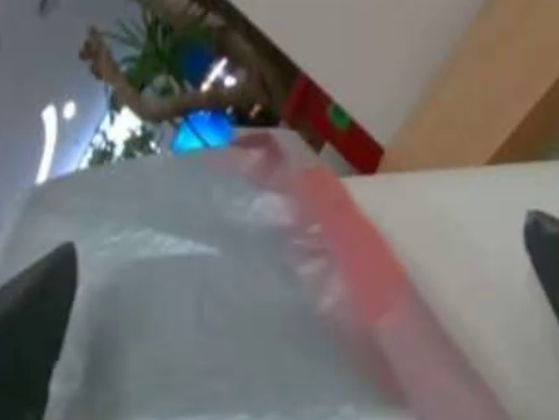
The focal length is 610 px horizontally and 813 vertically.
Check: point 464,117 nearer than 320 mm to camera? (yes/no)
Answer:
no
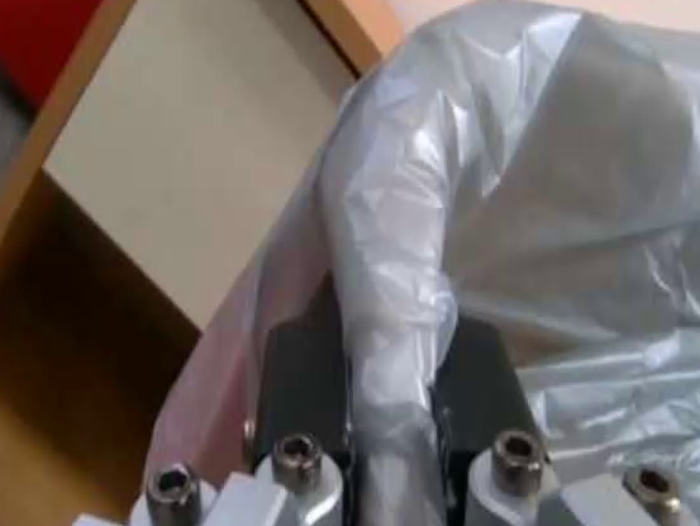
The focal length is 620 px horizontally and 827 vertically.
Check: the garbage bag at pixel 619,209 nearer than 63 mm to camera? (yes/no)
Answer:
no
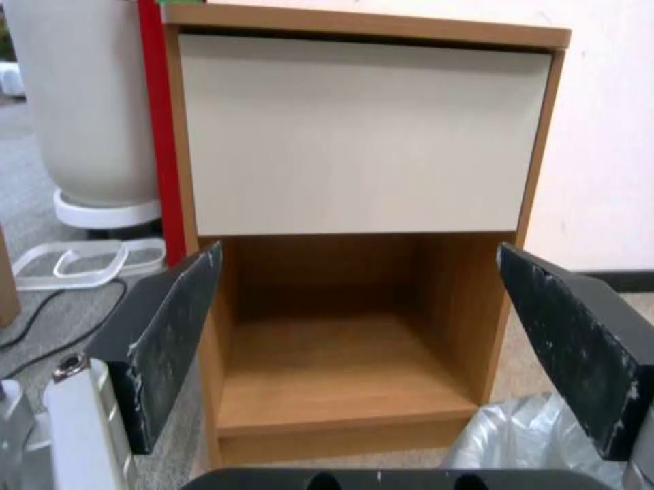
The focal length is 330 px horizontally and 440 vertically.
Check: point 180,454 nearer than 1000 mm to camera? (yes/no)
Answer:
yes
